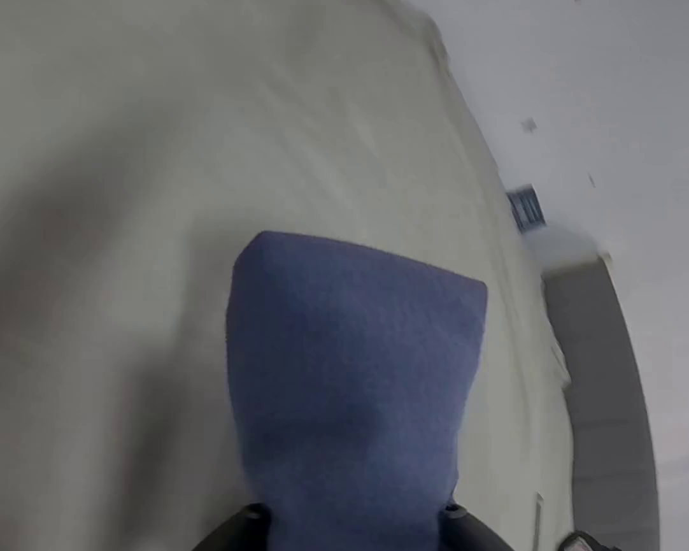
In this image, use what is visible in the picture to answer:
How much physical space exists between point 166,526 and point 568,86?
124.2 centimetres

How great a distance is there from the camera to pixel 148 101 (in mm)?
117

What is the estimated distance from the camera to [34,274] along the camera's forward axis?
0.07 metres

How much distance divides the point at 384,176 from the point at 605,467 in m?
1.01

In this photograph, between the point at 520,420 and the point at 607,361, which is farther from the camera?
the point at 607,361

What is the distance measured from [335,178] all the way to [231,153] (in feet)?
0.27

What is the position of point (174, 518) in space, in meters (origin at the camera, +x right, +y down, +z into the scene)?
(-0.053, 0.072, 0.086)

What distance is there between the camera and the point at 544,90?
89.9 centimetres

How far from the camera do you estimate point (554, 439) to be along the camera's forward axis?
736 mm

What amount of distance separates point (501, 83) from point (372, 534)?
1.15 meters

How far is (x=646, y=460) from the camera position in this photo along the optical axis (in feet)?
2.20

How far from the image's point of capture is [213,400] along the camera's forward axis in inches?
4.42

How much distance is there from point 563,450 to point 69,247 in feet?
3.48

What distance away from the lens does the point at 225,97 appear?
0.15 meters

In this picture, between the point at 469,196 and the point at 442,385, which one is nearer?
the point at 442,385

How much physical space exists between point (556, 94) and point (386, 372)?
1.18m

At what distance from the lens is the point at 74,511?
64 mm

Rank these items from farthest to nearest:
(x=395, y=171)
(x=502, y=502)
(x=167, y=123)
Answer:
(x=502, y=502), (x=395, y=171), (x=167, y=123)

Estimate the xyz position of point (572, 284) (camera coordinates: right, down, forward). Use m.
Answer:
(0.851, 0.007, 1.188)

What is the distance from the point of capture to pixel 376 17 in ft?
1.39

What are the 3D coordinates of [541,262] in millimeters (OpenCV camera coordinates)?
(816, -75, 1372)

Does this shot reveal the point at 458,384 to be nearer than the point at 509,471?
Yes

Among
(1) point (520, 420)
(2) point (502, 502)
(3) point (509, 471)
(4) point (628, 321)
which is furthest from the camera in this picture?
(4) point (628, 321)
